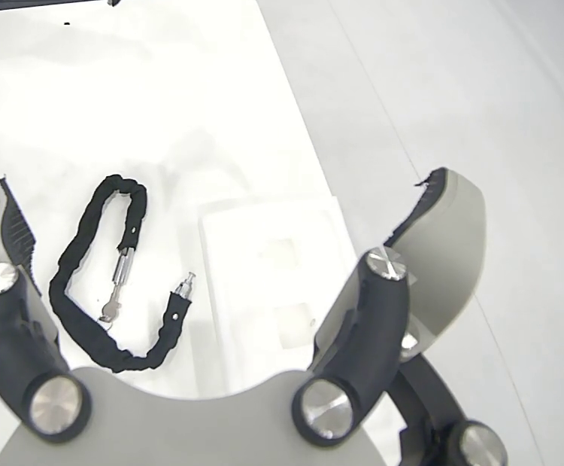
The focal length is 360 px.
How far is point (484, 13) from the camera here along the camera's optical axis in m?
1.765

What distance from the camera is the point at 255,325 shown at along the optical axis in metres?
0.482

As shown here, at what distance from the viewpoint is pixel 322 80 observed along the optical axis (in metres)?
1.411

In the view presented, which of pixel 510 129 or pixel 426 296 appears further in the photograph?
pixel 510 129

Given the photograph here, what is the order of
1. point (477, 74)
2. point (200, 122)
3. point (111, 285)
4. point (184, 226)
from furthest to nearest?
point (477, 74), point (200, 122), point (184, 226), point (111, 285)

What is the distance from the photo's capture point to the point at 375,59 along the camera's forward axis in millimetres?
1510

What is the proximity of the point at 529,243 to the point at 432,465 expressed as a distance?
1604 mm

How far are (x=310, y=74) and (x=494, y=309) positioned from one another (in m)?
1.034

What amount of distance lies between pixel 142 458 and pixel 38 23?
2.440 feet

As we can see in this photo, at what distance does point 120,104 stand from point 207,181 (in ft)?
0.650

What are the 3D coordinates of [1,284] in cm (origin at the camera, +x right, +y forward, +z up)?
(-6.5, 7.5, -1.3)

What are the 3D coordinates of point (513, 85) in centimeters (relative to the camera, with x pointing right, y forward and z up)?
(103.2, 166.5, 64.8)

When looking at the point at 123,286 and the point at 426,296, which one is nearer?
the point at 426,296

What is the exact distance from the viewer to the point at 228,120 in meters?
0.575

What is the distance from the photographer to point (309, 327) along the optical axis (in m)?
0.501

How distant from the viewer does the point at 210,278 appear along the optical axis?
1.585ft

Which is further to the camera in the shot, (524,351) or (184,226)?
(524,351)

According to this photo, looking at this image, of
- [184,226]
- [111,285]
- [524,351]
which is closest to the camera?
[111,285]

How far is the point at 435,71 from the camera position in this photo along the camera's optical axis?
1571mm

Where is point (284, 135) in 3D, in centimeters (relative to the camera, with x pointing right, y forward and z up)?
(0.4, 59.3, 15.9)

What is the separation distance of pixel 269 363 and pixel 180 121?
1.223 feet

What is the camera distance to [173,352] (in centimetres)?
47.5

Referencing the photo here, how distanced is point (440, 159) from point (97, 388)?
1.549m
